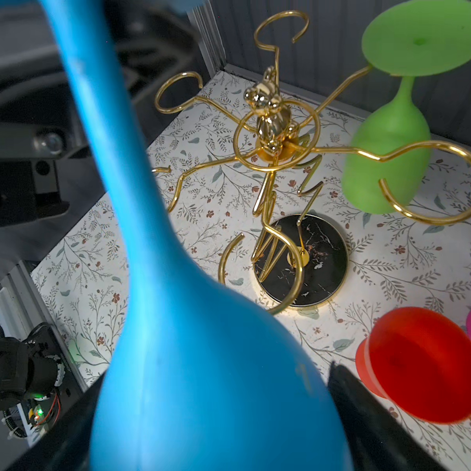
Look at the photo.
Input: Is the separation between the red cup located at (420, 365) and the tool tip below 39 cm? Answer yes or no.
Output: yes
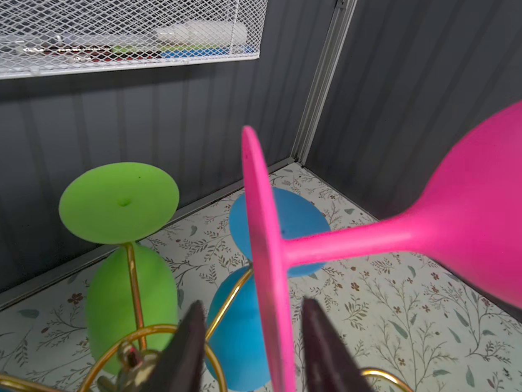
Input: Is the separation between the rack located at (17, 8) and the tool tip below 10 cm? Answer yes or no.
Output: no
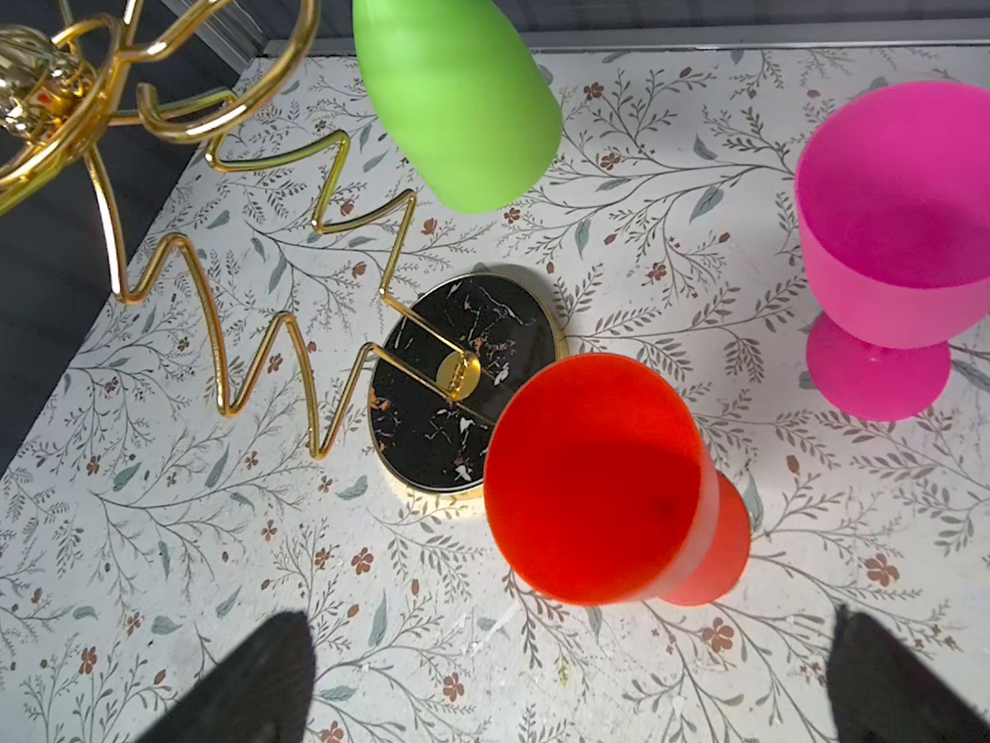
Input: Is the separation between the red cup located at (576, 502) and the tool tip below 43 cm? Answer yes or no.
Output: yes
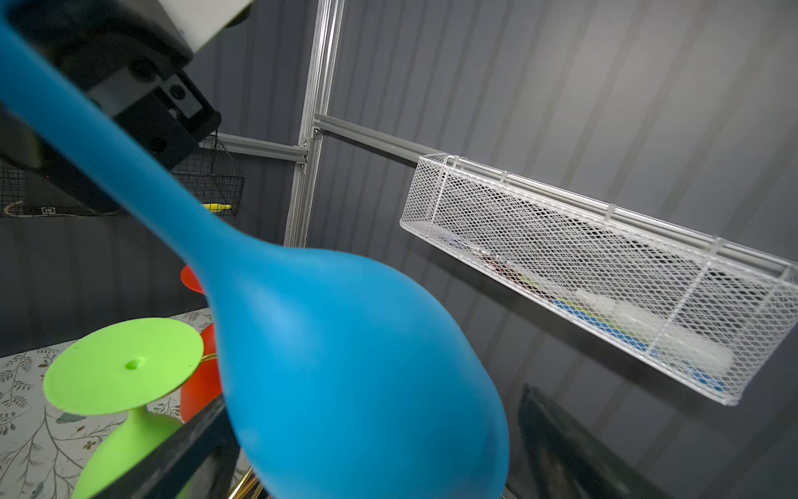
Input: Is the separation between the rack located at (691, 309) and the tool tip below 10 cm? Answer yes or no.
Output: no
